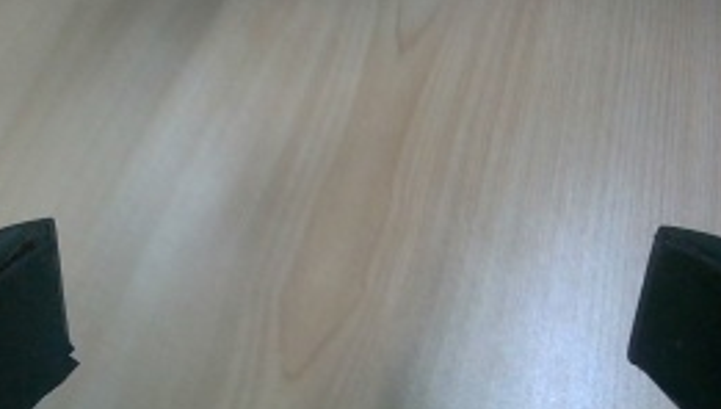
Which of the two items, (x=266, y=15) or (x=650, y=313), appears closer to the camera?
(x=650, y=313)

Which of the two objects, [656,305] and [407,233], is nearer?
[656,305]

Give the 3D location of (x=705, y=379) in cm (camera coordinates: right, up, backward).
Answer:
(4.4, -2.3, -8.1)

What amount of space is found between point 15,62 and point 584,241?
20.8cm

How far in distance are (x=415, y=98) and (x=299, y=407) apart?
11.4 centimetres

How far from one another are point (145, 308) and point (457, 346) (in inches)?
3.56

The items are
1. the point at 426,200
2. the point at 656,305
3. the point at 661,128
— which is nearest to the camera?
the point at 656,305

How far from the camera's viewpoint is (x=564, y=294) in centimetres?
18.2

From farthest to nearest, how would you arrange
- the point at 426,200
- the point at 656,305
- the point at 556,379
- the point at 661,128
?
the point at 661,128 → the point at 426,200 → the point at 556,379 → the point at 656,305

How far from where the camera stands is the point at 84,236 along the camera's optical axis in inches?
7.04

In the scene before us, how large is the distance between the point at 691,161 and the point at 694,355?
14.7 centimetres

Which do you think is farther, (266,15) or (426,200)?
(266,15)

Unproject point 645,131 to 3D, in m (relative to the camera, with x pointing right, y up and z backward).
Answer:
(0.095, 0.024, -0.215)

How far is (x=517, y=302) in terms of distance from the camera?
0.18 m

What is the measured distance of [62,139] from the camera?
19.6 cm

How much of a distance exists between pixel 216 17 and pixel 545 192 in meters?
0.14

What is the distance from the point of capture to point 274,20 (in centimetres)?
23.1

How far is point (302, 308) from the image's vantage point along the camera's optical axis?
173 millimetres

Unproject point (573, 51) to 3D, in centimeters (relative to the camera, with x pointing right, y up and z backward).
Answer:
(7.7, 5.6, -23.2)

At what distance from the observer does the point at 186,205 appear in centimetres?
18.7

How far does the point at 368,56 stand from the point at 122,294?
0.12 m

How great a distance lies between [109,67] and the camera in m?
0.21

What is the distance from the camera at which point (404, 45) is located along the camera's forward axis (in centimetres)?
22.8
